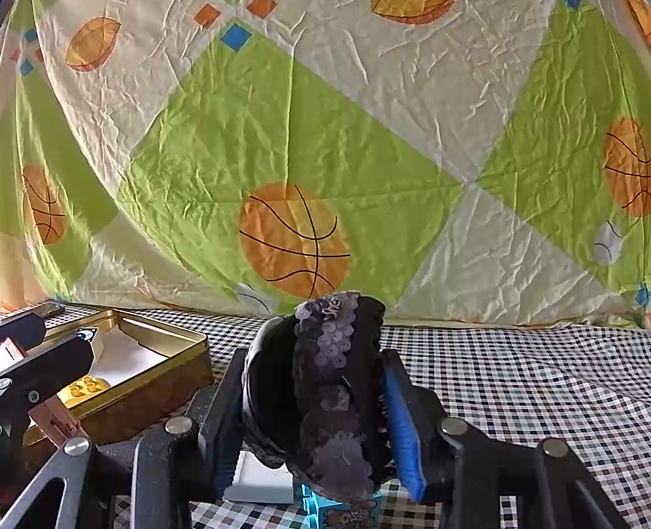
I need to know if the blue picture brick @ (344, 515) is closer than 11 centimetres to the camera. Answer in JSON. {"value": false}
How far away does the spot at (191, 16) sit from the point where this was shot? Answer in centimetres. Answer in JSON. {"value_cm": 43.0}
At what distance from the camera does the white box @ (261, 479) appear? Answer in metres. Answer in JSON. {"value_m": 0.193}
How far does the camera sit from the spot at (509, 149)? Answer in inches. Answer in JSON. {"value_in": 16.6}
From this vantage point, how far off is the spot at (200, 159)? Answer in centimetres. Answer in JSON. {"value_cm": 47.1}
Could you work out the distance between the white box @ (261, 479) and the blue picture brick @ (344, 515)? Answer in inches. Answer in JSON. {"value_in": 2.3}
